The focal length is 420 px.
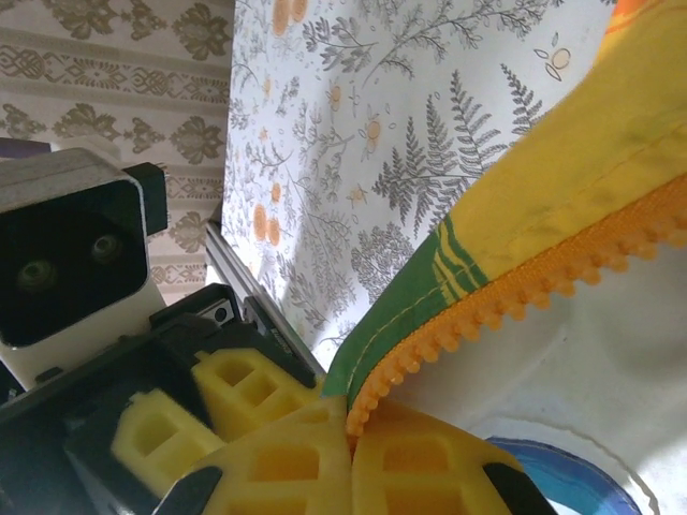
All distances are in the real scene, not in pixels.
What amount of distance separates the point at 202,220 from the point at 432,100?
50.5 cm

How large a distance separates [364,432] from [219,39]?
612mm

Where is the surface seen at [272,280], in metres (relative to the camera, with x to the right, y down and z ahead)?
(-0.077, 0.024, 0.434)

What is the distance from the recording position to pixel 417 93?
0.231m

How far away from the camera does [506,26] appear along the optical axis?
0.180 m

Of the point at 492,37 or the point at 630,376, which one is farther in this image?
the point at 492,37

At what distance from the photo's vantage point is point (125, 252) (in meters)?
0.122

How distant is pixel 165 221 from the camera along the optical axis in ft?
0.451

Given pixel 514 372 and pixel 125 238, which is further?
pixel 514 372

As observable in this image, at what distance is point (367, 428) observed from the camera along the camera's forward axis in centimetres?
7.4

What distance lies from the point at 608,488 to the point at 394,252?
152 millimetres

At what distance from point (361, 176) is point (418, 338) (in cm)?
22.7

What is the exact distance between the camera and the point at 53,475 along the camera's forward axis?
0.387ft

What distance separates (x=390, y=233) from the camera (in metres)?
0.260

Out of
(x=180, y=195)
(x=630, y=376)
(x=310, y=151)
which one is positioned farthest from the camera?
(x=180, y=195)

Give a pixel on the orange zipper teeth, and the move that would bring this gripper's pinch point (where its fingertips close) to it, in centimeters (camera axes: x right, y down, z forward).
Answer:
[515,296], offset (2.3, -3.0, -3.3)

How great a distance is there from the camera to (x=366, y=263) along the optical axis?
0.932ft

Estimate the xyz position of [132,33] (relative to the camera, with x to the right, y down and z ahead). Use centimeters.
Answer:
(-26.4, -27.6, 51.2)
